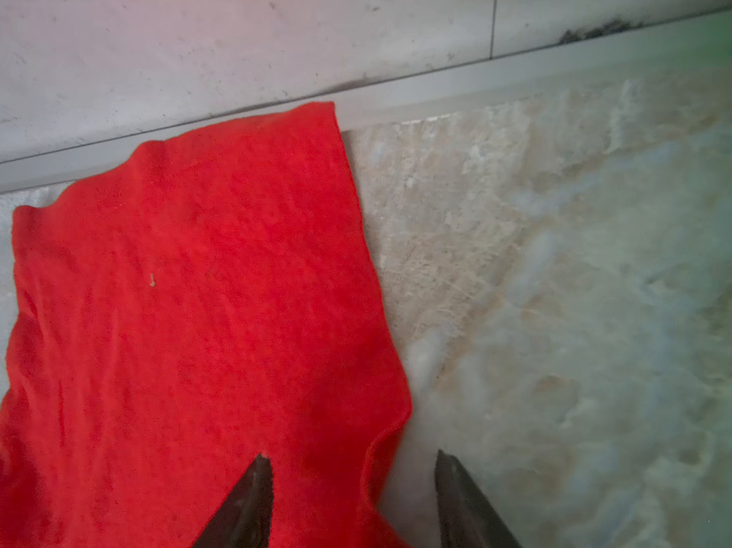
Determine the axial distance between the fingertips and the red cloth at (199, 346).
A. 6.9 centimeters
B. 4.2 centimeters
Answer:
B.
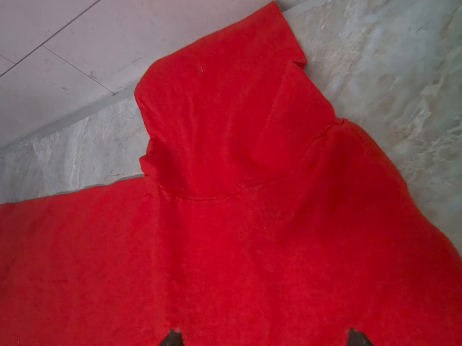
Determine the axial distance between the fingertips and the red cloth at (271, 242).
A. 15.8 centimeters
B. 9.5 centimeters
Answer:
B.
